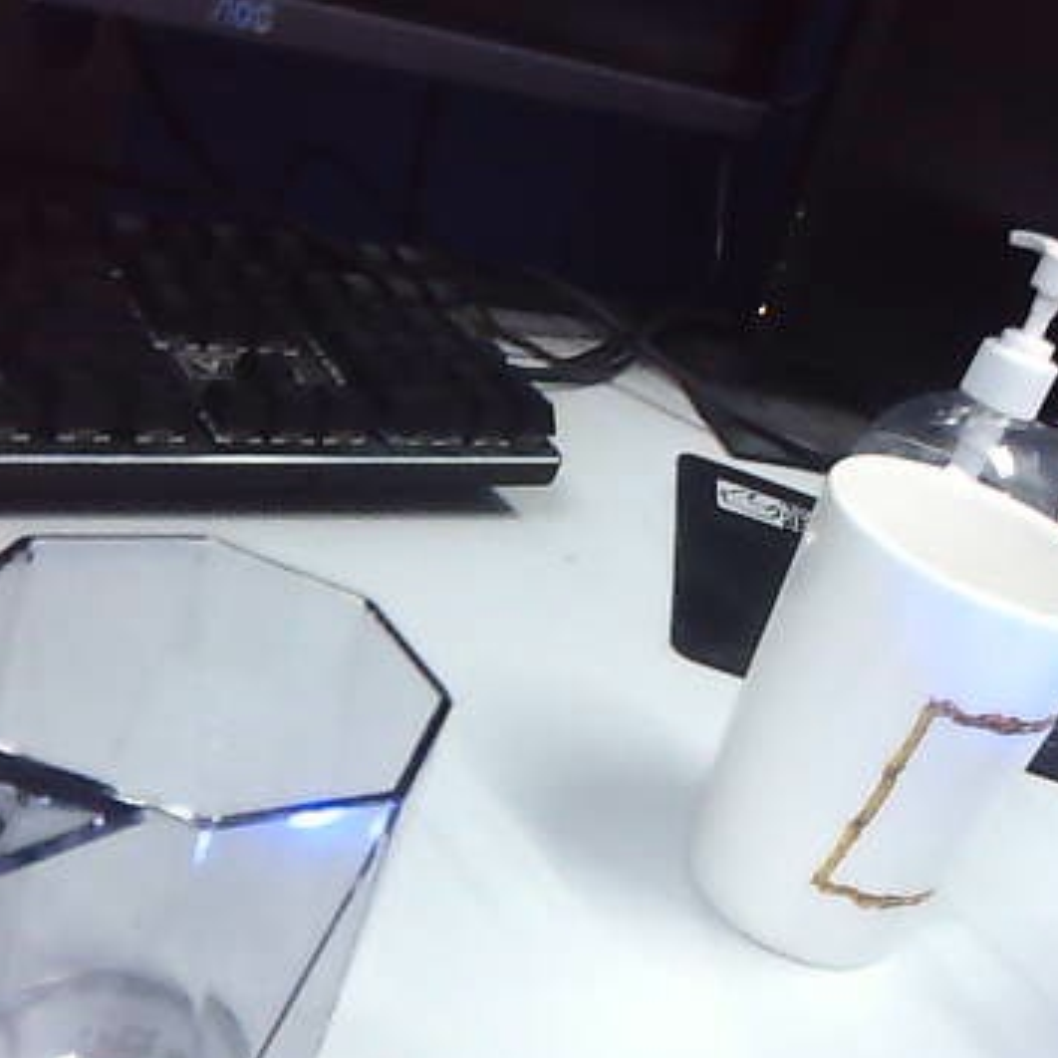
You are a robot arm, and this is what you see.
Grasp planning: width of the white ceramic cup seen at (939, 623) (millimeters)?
About 72 millimeters
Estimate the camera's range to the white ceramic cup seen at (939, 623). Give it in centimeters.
About 31.1 centimeters
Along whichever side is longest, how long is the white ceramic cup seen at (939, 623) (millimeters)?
About 140 millimeters
